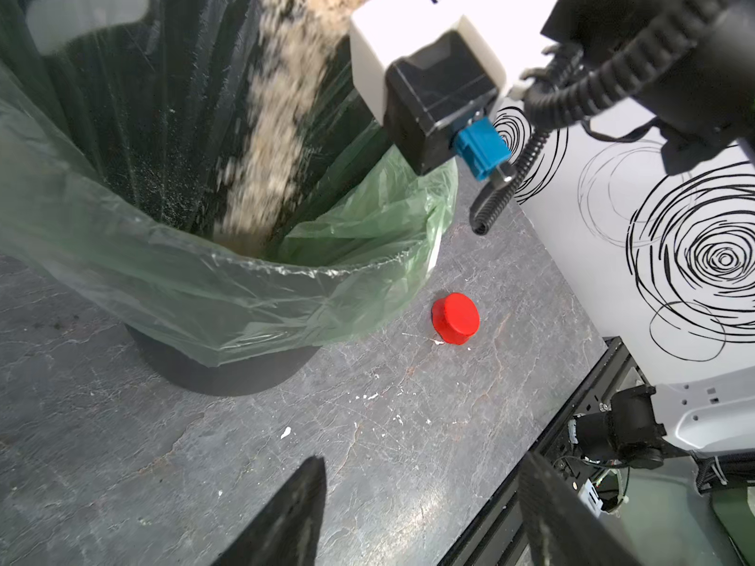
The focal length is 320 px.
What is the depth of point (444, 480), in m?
0.373
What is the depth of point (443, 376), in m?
0.437
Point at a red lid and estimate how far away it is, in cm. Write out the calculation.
Position in the image: (454, 311)
Edge pixels: (441, 299), (470, 336)
Apparent span = sqrt((470 - 441)**2 + (336 - 299)**2) = 47 px
Actual span ~ 6.5 cm
Distance = focal length * actual span / apparent span = 320 * 6.5 / 47 = 44.3 cm
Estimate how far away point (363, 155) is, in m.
0.245
